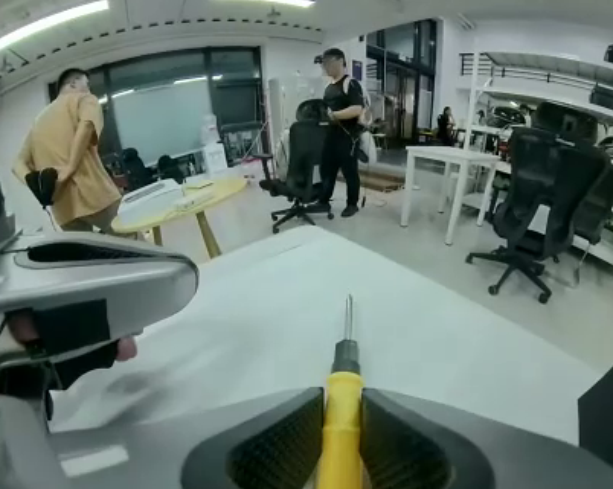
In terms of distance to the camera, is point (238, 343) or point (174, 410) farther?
point (238, 343)

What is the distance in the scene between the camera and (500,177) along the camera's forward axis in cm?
224.5

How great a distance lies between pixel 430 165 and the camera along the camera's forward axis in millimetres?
3851

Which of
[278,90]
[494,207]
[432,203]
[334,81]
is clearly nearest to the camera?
[494,207]

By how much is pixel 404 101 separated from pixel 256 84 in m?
3.495

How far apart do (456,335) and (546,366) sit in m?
0.072

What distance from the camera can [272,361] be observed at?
14.0 centimetres

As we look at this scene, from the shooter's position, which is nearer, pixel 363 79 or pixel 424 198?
pixel 424 198

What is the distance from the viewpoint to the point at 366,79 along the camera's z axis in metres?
4.683

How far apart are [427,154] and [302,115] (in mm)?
1039

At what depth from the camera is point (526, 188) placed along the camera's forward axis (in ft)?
2.949

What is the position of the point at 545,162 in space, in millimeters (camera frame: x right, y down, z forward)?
(1132, -464, 760)

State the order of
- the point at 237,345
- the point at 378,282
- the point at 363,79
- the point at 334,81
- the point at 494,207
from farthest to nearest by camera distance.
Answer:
the point at 363,79, the point at 334,81, the point at 494,207, the point at 378,282, the point at 237,345

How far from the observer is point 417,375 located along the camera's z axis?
0.375 feet

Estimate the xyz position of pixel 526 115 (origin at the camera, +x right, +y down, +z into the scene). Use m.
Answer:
(2.086, -1.411, 1.554)

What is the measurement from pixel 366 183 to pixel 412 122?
346.6 centimetres

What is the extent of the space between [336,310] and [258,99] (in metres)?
5.101

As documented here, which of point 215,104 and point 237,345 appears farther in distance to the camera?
point 215,104

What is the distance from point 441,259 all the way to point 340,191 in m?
2.015

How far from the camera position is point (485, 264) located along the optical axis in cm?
147.8

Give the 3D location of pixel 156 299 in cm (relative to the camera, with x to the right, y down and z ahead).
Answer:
(-7.1, 2.3, 9.9)

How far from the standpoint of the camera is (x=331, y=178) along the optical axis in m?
2.315

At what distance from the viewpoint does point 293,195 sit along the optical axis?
6.790 feet
